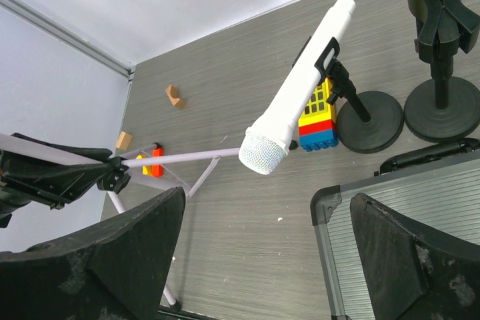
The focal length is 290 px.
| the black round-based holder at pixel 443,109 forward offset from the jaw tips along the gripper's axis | 257 millimeters |
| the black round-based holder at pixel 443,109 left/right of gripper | right |
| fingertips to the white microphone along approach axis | 109 millimeters |
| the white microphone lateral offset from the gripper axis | 6 millimeters to the left |
